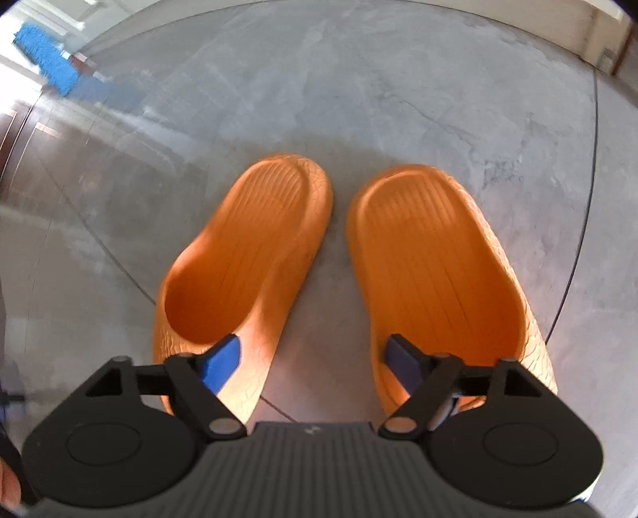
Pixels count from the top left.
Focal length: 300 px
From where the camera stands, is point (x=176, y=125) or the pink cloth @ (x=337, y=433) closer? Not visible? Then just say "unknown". unknown
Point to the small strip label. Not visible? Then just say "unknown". unknown
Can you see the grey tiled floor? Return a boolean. True
